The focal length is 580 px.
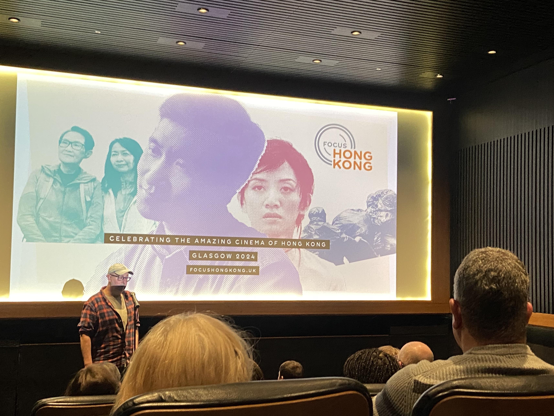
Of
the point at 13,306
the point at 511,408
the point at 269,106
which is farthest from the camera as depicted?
the point at 269,106

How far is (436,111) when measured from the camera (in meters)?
7.61

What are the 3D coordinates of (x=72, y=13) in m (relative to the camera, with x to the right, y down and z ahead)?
(-1.83, -1.73, 5.17)

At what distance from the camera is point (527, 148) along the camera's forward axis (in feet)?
21.0

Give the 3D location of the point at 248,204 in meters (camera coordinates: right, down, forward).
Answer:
(-0.33, -0.04, 6.72)

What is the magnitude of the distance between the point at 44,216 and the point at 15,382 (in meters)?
1.65

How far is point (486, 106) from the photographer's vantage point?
23.4 ft

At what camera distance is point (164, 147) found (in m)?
6.44

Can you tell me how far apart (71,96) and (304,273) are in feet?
10.7

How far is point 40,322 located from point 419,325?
444 centimetres

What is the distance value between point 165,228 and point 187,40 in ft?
6.57

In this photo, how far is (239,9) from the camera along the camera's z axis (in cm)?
509

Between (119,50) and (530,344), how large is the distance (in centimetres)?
532

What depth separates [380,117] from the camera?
7.38m

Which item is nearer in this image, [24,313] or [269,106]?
[24,313]

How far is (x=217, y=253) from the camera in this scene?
21.5 feet

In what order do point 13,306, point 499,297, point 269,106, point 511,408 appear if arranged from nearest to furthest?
1. point 511,408
2. point 499,297
3. point 13,306
4. point 269,106

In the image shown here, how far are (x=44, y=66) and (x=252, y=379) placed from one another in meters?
5.54

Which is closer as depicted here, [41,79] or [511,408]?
[511,408]

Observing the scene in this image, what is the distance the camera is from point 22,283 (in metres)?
5.85

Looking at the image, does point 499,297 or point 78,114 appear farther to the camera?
point 78,114

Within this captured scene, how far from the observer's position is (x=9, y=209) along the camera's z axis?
19.2 ft

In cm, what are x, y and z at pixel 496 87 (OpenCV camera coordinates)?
(263, -144, 698)
